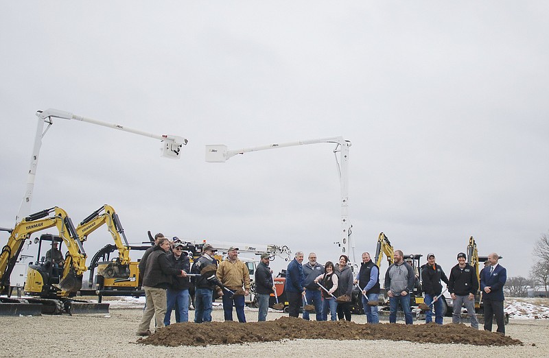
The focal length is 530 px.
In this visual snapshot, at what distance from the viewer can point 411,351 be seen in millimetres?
7773

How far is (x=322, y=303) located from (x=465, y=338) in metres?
4.11

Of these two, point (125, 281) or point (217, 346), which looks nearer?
point (217, 346)

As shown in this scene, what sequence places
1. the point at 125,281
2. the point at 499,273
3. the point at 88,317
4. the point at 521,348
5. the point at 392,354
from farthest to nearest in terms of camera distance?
the point at 125,281
the point at 88,317
the point at 499,273
the point at 521,348
the point at 392,354

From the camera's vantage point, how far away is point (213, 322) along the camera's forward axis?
30.4ft

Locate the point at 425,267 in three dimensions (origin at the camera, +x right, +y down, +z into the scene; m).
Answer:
(3.58, 2.11, 12.70)

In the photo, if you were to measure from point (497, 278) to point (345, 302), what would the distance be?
10.7 ft

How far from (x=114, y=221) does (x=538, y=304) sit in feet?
92.2

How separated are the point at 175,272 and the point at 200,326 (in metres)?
1.32

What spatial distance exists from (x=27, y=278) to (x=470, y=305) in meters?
14.0

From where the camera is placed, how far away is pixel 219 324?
9.09 metres

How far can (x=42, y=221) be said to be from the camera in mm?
17438

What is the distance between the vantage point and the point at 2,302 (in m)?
15.9

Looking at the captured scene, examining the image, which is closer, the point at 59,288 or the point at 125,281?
the point at 59,288

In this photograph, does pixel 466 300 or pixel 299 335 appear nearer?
pixel 299 335

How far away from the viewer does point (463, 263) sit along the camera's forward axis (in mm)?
11500

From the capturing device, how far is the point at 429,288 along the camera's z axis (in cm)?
1243

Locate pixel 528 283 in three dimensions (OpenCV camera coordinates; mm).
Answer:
(35124, 14457, 73875)

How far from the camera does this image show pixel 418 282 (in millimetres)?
18812

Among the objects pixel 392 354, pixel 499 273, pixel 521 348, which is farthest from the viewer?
pixel 499 273

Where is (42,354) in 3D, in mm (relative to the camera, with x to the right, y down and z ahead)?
(-3204, 2418, 7375)

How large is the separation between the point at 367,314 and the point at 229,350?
5.33 meters

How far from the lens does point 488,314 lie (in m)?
10.6
